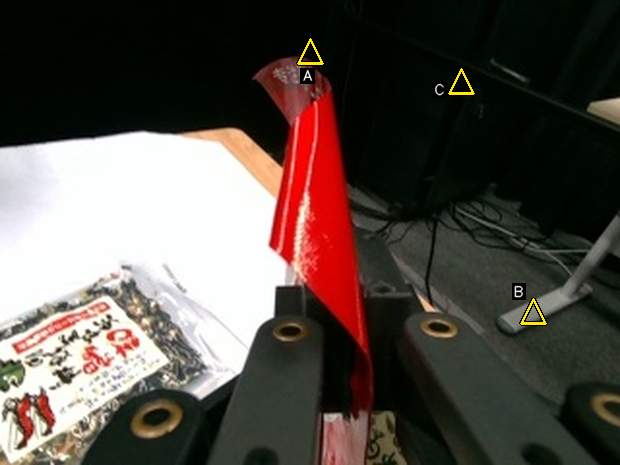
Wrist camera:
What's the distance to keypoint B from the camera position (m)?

Its depth is about 1.49 metres.

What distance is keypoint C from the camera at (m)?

It's 1.44 metres away.

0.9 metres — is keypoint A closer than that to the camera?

no

